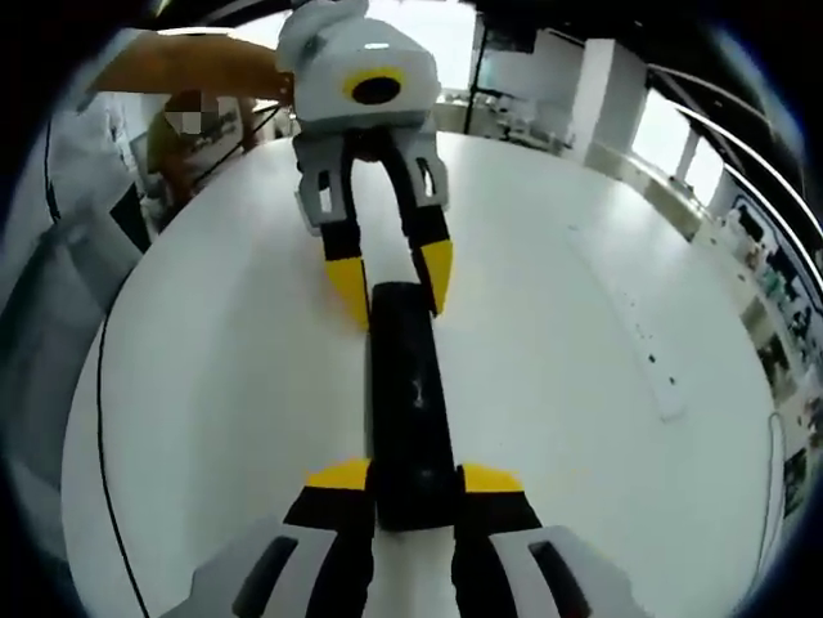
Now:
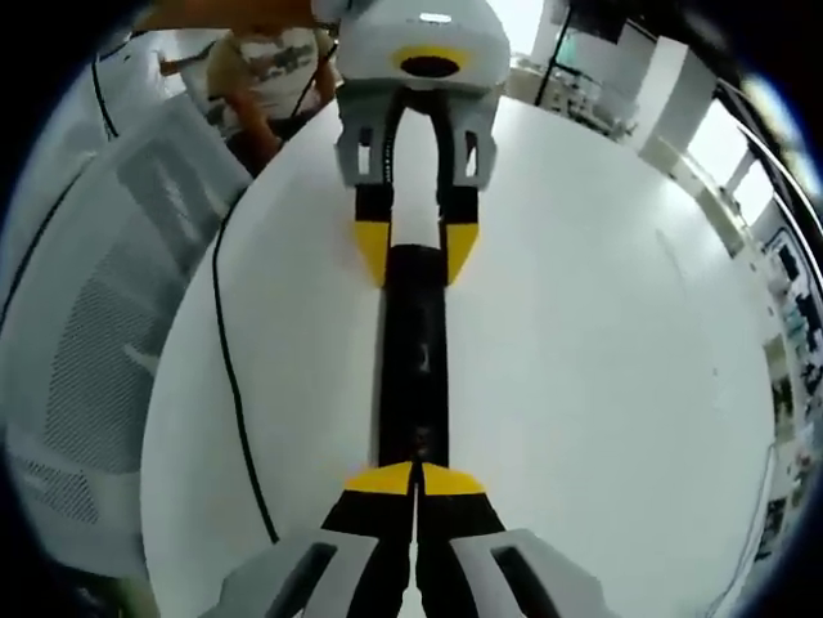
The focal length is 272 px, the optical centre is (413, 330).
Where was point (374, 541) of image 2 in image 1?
on the gripper
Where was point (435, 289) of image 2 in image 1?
moved
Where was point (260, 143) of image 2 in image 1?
hidden
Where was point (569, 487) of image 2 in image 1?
hidden
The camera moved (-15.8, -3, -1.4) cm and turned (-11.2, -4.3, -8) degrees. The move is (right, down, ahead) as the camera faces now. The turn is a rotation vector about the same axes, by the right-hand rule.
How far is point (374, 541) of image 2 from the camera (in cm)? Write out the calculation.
Match in image 1: it moves with the camera, so can't triangulate
Estimated depth ≈ 5.0 cm
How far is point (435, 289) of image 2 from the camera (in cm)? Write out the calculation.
Match in image 1: it moved, so can't triangulate
Estimated depth ≈ 17.6 cm
